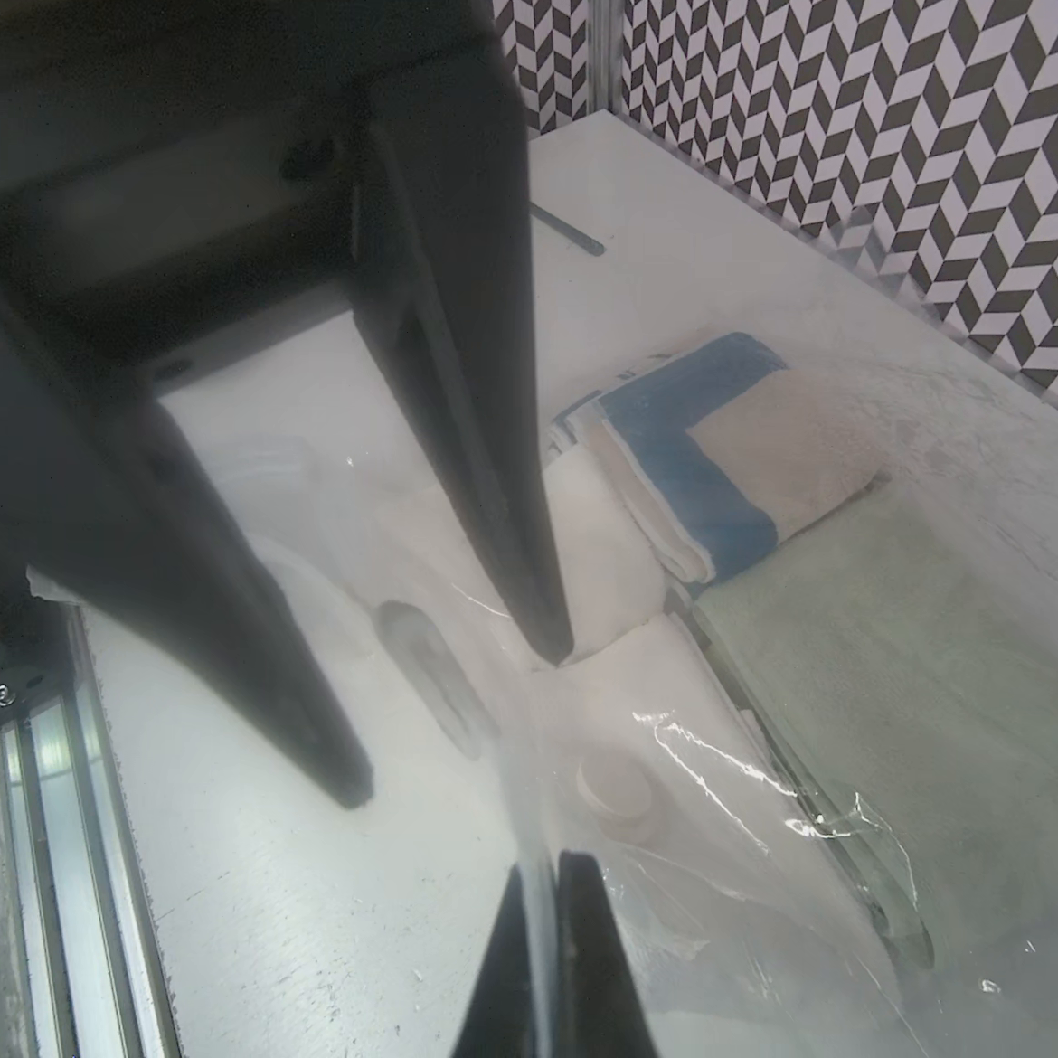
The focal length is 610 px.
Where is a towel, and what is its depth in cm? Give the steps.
Position in the image: (721, 438)
Edges: (653, 360), (793, 534)
Size in pixels = sqrt((793 - 653)^2 + (534 - 360)^2) = 223 px
Physical size ≈ 17.1 cm
Distance from the camera = focal length * physical size / size in pixels = 610 * 17.1 / 223 = 46.8 cm
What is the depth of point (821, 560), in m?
0.40
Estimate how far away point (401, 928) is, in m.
0.32
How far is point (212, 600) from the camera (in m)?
0.08
